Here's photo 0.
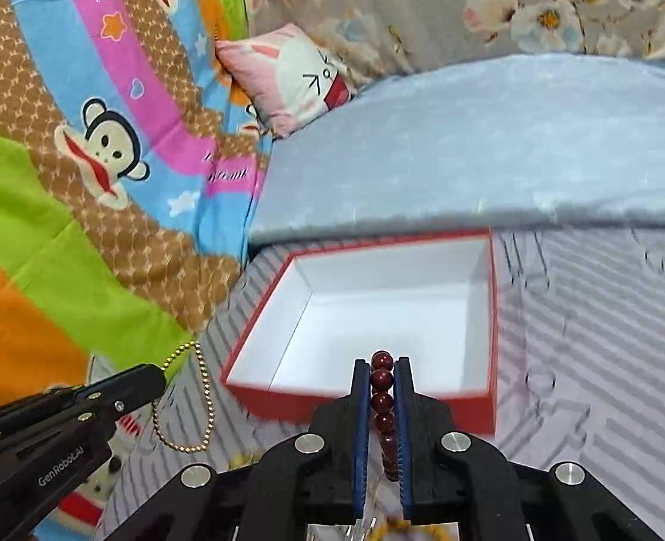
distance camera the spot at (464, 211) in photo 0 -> Roughly 428 mm.
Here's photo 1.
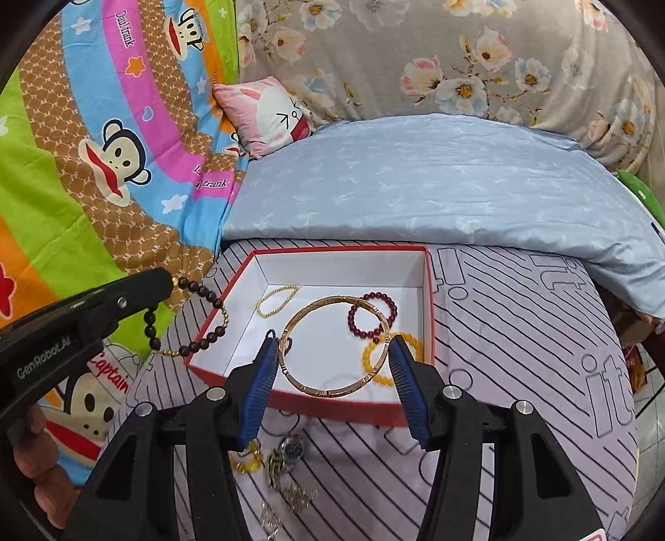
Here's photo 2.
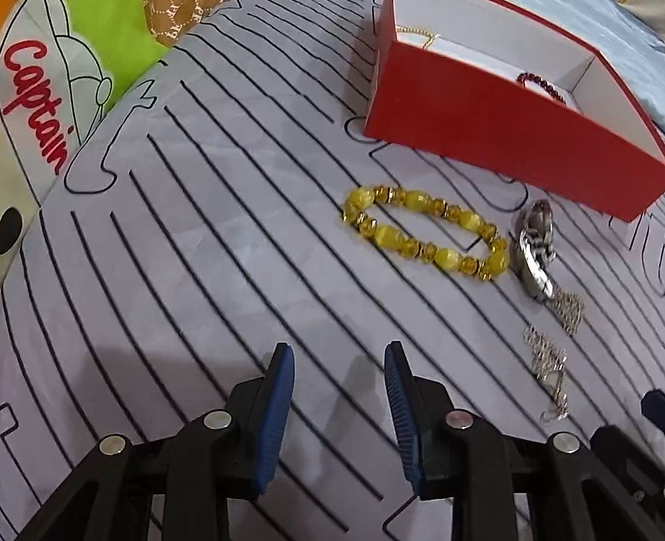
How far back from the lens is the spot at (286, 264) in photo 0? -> Roughly 421 mm.
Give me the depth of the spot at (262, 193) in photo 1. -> Roughly 554 mm.
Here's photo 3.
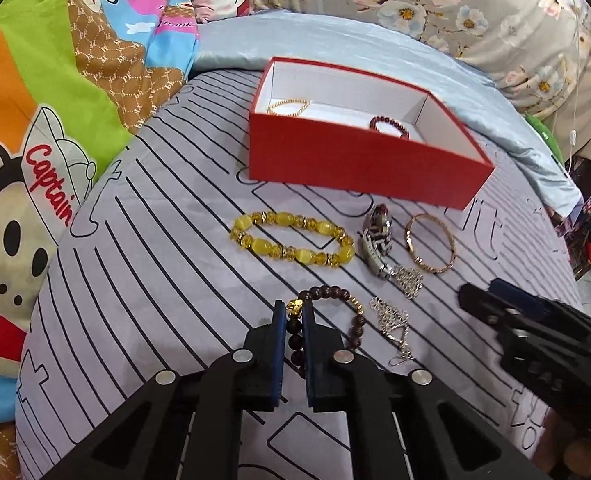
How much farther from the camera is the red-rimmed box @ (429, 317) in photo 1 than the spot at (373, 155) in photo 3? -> 42 mm.
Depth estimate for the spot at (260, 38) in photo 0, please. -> Roughly 909 mm.
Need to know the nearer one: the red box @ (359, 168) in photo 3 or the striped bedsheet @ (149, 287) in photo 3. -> The striped bedsheet.
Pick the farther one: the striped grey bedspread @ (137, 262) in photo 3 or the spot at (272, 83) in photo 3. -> The spot at (272, 83) in photo 3.
